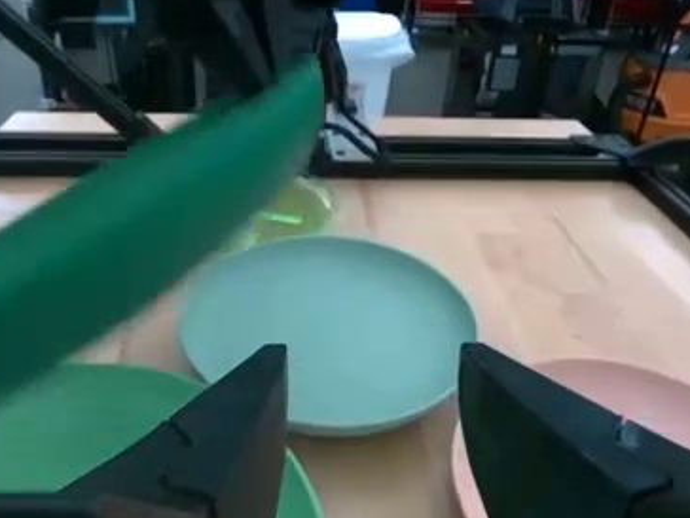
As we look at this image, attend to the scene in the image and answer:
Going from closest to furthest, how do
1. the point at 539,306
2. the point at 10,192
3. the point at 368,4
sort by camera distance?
the point at 539,306, the point at 10,192, the point at 368,4

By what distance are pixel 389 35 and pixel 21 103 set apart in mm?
1760

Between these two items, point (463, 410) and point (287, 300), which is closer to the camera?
point (463, 410)

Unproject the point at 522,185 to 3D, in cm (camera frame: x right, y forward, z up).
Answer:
(18.4, 65.1, 7.7)

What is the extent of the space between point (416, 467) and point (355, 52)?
2.035m

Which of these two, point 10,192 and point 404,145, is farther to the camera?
point 404,145

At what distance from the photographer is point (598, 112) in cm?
302.1

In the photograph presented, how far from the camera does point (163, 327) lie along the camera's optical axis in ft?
1.366

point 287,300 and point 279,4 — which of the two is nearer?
point 279,4

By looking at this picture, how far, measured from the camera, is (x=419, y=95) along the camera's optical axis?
3.126 meters

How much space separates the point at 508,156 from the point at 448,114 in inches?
93.78

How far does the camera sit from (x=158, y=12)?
0.980 ft

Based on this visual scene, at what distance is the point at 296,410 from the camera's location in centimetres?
35.3

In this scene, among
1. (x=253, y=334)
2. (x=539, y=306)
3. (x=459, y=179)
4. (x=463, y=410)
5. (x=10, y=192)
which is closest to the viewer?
(x=463, y=410)

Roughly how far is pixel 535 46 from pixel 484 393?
9.575 ft

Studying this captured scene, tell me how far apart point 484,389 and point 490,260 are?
1.439 ft

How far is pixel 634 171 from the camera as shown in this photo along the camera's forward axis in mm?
673

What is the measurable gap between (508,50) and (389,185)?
236.4 centimetres

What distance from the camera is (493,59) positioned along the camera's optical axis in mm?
2741

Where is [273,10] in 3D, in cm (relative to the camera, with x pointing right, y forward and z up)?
(-3.6, 30.2, 12.3)

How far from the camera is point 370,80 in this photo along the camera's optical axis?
228.2 centimetres

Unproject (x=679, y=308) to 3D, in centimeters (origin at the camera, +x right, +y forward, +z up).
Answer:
(25.7, 48.5, -3.8)

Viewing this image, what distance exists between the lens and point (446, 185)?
25.17 inches
